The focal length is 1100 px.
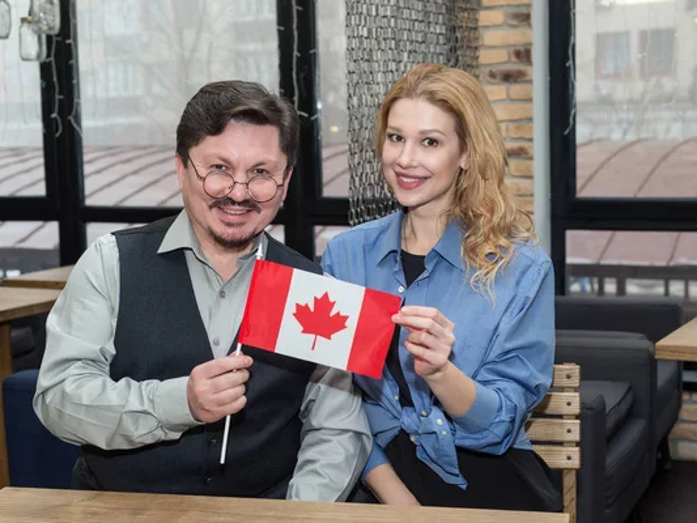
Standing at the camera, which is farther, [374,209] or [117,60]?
[117,60]

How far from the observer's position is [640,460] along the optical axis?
4.06 meters

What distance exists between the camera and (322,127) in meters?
5.57

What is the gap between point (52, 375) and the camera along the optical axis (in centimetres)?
194

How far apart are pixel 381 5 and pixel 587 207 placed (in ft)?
5.16

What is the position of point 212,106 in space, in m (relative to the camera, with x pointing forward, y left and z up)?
(1.96, 0.24, 0.28)

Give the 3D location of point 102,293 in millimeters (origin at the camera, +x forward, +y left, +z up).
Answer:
(2000, 447, -58)

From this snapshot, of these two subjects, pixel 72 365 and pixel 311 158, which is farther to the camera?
pixel 311 158

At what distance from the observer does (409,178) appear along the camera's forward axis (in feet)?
7.48

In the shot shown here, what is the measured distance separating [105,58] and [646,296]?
312 centimetres

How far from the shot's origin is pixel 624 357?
13.8 ft

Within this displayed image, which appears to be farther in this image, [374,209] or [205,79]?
[205,79]

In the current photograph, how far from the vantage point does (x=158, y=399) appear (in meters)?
1.85

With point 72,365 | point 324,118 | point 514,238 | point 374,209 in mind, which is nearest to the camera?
point 72,365

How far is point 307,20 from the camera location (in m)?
5.47

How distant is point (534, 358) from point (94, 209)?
4347 millimetres

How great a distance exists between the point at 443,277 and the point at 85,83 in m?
4.25

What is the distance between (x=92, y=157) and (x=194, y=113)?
4.37 metres

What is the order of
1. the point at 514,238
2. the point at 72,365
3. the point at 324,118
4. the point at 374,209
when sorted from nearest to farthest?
the point at 72,365
the point at 514,238
the point at 374,209
the point at 324,118

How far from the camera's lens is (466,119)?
2.28 meters

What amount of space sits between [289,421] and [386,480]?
27 centimetres

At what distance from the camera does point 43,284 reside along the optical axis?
16.8 ft

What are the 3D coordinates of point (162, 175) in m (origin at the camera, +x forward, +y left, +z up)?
(6.01, 1.01, 0.47)
